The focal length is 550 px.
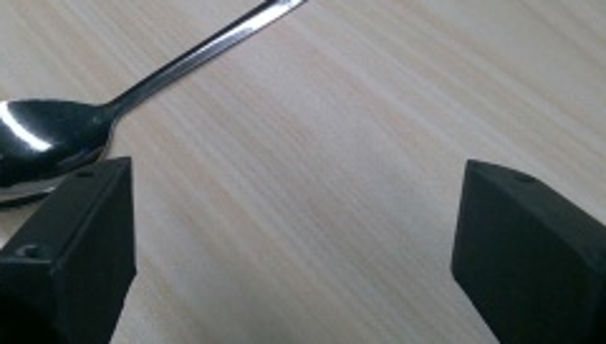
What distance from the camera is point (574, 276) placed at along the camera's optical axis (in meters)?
0.076

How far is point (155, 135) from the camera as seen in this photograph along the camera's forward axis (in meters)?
0.155

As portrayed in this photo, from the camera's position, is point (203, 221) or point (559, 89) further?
point (559, 89)

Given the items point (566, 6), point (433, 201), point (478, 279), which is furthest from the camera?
point (566, 6)

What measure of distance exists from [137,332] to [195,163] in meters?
0.048

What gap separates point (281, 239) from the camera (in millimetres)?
147

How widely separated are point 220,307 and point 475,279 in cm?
6.5

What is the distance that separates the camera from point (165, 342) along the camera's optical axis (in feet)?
0.438

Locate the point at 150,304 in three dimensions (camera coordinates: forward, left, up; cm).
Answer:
(13.6, 3.9, -3.4)

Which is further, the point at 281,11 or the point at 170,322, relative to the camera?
the point at 281,11

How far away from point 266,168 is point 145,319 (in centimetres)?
5.2

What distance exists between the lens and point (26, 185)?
0.129m

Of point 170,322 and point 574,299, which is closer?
point 574,299

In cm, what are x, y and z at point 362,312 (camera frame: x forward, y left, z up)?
(14.2, -1.4, -3.5)

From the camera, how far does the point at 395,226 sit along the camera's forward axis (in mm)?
152

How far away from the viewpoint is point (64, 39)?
0.163 meters

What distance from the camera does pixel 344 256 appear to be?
0.147 m

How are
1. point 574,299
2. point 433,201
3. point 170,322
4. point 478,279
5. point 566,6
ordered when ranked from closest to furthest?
point 574,299 < point 478,279 < point 170,322 < point 433,201 < point 566,6

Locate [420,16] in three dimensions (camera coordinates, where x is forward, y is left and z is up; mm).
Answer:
(182, -37, 50)

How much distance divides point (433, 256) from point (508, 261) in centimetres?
6.0

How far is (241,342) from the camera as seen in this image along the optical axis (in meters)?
0.136

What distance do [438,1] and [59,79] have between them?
0.406 feet

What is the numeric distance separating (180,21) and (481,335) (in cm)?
12.4
